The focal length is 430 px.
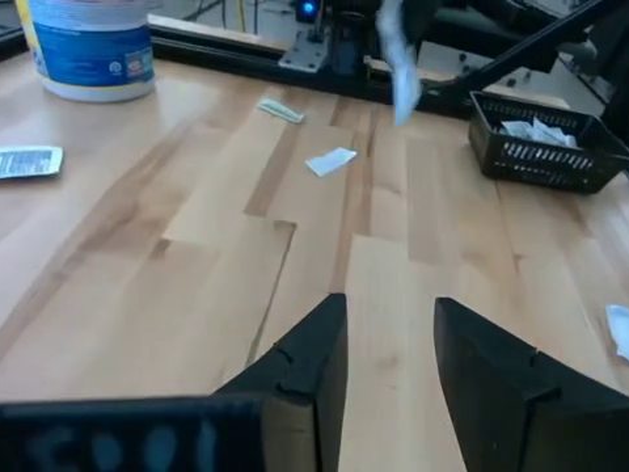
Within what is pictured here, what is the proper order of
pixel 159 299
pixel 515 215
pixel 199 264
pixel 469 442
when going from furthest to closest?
1. pixel 515 215
2. pixel 199 264
3. pixel 159 299
4. pixel 469 442

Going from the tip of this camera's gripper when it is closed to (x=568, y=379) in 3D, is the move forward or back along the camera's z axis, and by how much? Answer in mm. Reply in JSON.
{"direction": "back", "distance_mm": 47}

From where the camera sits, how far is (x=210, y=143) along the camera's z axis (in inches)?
16.18

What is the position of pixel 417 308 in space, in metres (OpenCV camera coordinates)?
(0.068, 0.048, 0.276)

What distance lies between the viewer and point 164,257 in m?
0.289

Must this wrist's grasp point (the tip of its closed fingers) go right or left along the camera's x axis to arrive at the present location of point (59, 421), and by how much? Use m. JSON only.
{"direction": "left", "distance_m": 0.043}

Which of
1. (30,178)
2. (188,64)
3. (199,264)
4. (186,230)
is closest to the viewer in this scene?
(199,264)

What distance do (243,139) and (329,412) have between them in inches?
14.86

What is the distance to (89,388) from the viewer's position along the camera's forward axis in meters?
0.215

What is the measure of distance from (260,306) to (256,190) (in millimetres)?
126

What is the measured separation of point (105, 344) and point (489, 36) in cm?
81.1

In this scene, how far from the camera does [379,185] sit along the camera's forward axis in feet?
1.277

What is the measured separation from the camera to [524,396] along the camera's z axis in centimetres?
5.8

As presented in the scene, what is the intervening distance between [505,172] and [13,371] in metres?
0.413

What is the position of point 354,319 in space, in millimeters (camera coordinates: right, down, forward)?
(25, 52, 264)

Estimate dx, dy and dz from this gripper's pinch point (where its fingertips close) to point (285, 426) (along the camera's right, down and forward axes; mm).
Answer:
(-24, 1, -61)

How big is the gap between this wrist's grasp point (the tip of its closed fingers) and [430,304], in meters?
0.183

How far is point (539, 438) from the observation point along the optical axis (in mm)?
55

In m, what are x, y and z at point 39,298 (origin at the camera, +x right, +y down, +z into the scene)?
(-0.154, 0.035, 0.254)

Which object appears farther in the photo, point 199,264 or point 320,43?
point 320,43

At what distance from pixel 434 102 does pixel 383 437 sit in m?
0.441

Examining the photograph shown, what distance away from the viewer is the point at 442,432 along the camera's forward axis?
0.211 metres

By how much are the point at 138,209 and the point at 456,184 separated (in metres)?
0.284

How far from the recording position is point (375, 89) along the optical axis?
21.04 inches

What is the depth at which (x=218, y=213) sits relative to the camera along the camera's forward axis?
0.331m

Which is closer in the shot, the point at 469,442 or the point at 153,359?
the point at 469,442
